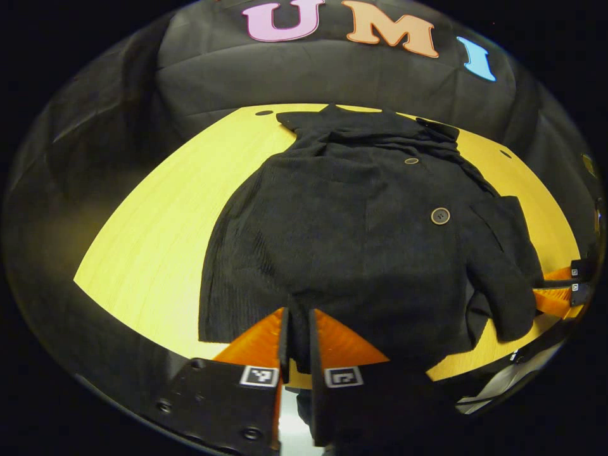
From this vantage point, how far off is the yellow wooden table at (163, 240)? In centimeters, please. About 18.1cm from the camera.
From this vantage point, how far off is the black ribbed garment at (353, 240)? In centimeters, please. About 16.5cm from the camera.
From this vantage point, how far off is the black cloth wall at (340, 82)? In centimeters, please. About 50.5cm from the camera.
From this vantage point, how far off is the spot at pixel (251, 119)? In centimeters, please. About 44.4cm from the camera.
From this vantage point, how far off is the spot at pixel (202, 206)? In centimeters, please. About 21.4cm from the camera.
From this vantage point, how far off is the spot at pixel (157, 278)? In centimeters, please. About 15.0cm from the camera.
